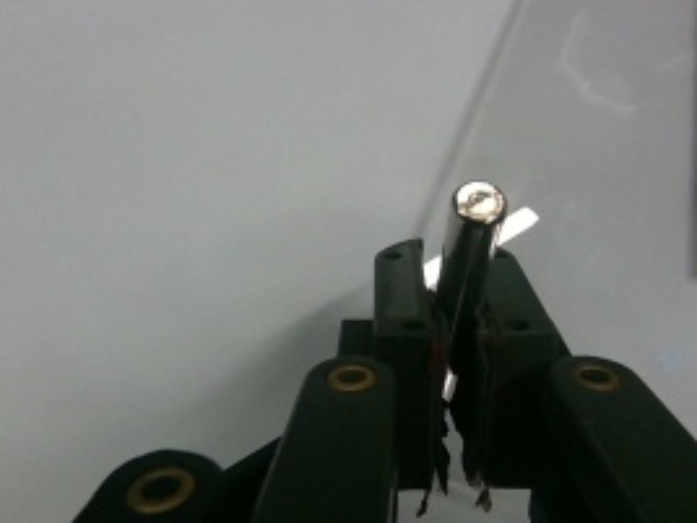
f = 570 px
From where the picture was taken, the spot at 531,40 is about 7.0 in away.
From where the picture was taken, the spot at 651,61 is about 6.8 in away.
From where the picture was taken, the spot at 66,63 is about 7.1 in away.
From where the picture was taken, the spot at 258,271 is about 5.5 in away.
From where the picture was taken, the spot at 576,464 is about 2.5 in away.
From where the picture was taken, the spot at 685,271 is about 5.3 in away.
